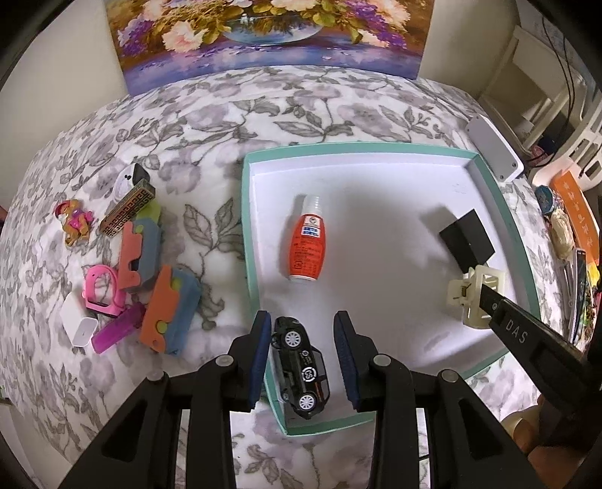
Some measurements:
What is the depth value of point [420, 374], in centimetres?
7cm.
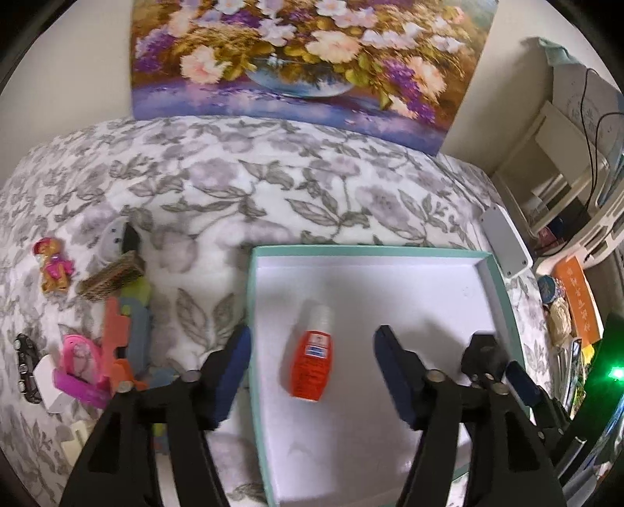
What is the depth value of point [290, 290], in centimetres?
21cm.
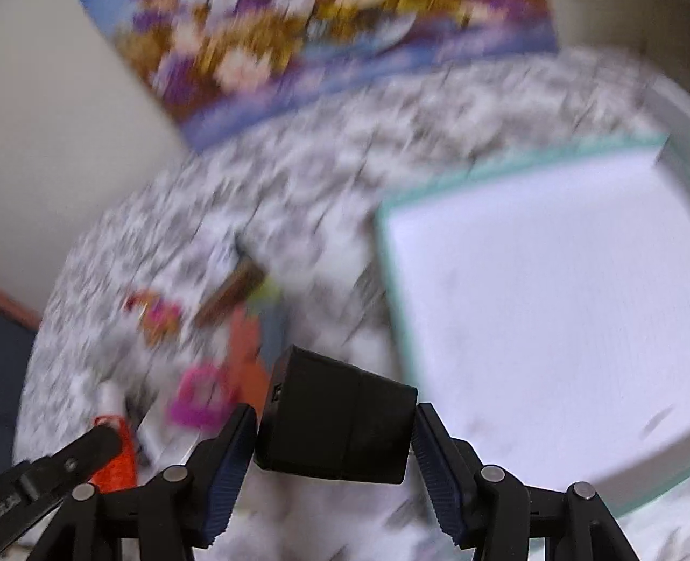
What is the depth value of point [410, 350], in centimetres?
17cm.
